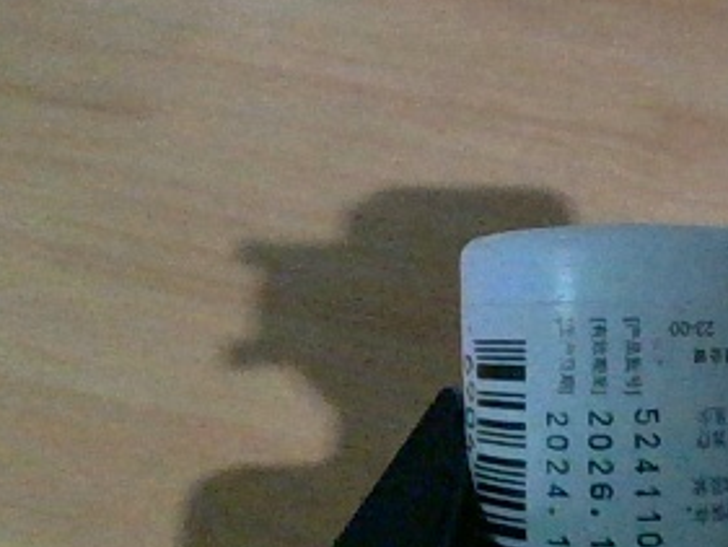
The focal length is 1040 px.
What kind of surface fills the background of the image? A light brown wood-grain surface.
What's the distance to the surface at (268,372) from the camera position? 18.3 cm
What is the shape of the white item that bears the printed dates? Cylindrical, with rounded edges.
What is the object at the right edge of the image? It is a white container, apparently a bottle, with a barcode and printed text on its side.
